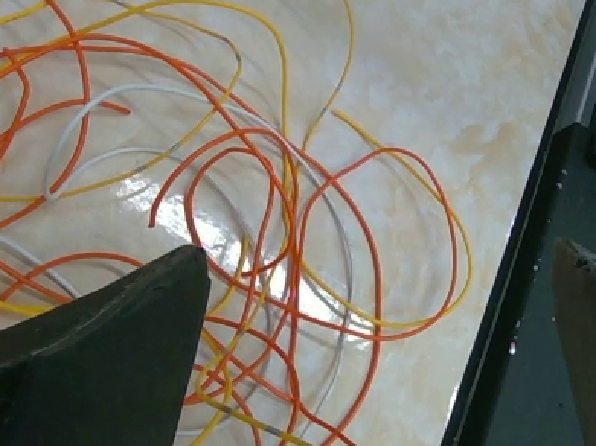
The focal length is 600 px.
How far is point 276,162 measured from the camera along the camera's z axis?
0.255 meters

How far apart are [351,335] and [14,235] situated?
0.129 metres

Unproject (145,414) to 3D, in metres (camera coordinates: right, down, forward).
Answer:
(-0.028, 0.036, 0.117)

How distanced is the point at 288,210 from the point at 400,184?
6.1 centimetres

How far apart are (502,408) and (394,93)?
0.519 ft

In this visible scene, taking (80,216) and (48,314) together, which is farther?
(80,216)

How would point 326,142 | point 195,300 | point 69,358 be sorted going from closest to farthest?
point 69,358 < point 195,300 < point 326,142

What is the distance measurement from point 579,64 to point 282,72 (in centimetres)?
21.1

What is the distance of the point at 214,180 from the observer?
0.241 meters

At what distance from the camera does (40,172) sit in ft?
0.711

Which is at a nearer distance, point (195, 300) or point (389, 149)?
point (195, 300)

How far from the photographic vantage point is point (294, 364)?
0.779 ft

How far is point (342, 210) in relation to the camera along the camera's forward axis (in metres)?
0.262

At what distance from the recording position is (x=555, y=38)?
0.354m

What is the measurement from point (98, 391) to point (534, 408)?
236mm

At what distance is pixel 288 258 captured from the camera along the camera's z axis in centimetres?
24.6

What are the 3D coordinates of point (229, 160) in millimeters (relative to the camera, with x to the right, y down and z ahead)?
(-27, -26, 246)

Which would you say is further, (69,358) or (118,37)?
(118,37)

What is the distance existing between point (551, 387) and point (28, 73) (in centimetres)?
26.5

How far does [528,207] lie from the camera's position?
0.311 m

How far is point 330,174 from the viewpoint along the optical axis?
0.262 meters

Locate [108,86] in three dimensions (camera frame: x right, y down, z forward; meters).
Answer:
(-0.071, -0.052, 0.233)

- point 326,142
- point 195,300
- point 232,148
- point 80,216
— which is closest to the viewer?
point 195,300
